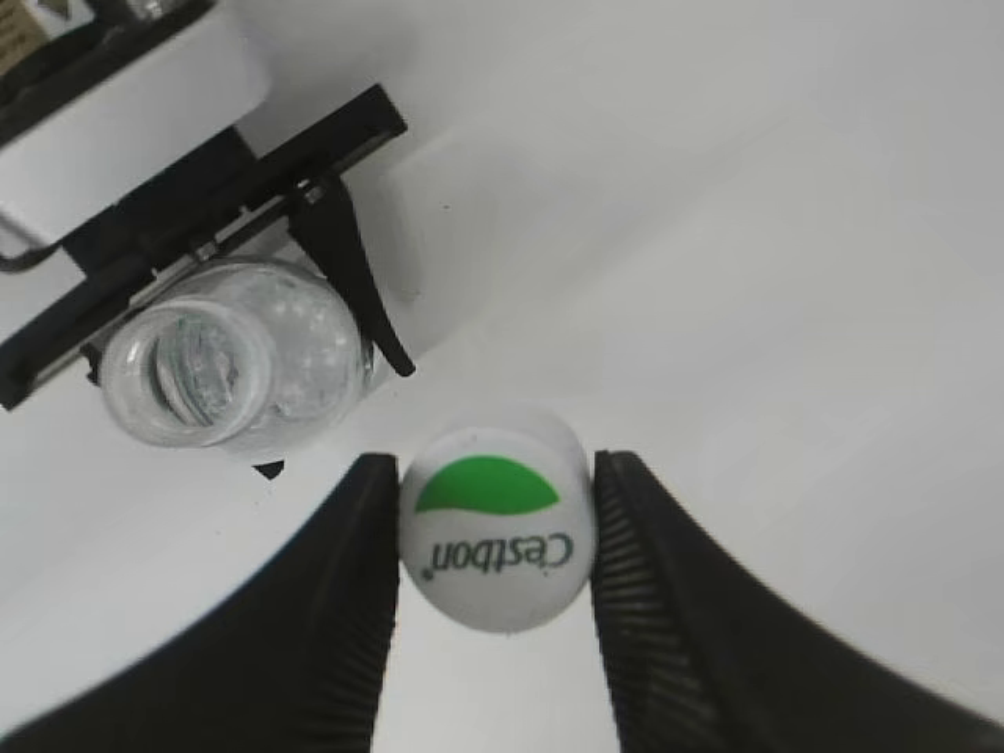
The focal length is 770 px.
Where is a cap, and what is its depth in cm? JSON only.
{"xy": [494, 527], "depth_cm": 10.4}
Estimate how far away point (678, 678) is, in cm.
7.2
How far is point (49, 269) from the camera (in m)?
0.310
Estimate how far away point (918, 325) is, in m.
0.335
